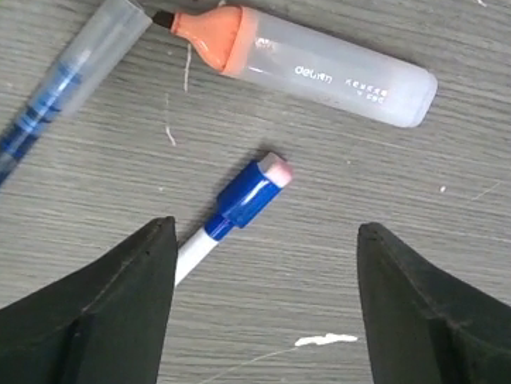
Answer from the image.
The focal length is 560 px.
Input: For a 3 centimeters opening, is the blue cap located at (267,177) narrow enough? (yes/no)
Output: Yes
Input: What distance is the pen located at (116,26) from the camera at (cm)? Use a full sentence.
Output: The depth of the pen located at (116,26) is 17.3 centimeters.
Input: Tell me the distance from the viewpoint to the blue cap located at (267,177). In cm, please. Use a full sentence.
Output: The z-distance from the camera to the blue cap located at (267,177) is 20.7 centimeters.
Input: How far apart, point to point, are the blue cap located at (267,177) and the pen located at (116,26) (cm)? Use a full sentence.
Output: Measured point to point, the blue cap located at (267,177) and the pen located at (116,26) are 7.5 centimeters apart.
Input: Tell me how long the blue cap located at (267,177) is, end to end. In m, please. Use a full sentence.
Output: The true length of the blue cap located at (267,177), not its pixel size, is 0.041 meters.
